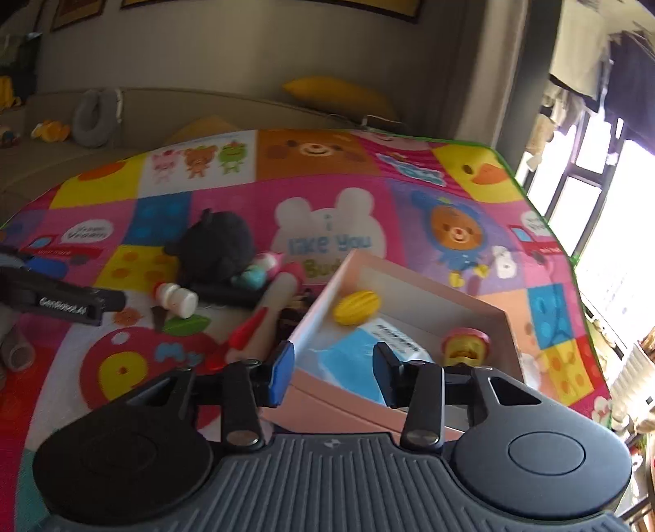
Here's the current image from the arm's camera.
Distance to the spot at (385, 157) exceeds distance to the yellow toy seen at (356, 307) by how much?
21.8 cm
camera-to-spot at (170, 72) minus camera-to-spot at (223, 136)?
59.7 cm
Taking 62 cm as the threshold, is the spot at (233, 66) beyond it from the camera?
yes
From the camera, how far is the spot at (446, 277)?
39.6 cm
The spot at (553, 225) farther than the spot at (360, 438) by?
242.5 cm
